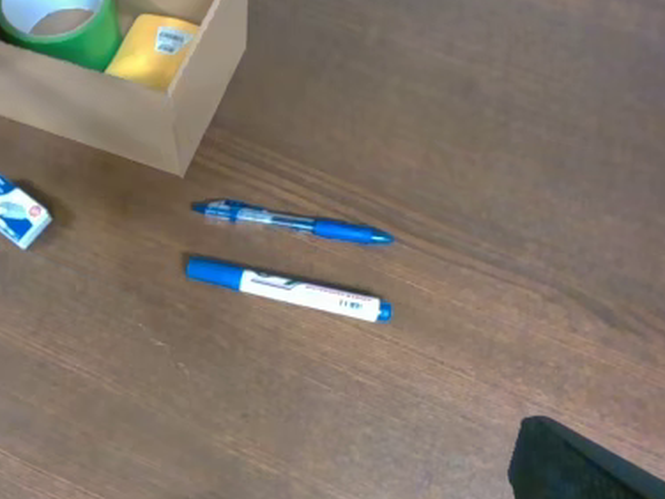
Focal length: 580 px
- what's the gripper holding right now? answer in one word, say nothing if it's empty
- nothing
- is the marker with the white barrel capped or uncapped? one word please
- capped
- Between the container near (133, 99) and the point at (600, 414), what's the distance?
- about 36.1 centimetres
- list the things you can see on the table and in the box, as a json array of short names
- ["cardboard box", "green tape roll", "yellow item with a white label", "blue pen", "blue and white marker", "small blue and white box"]
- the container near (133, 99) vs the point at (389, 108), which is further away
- the point at (389, 108)
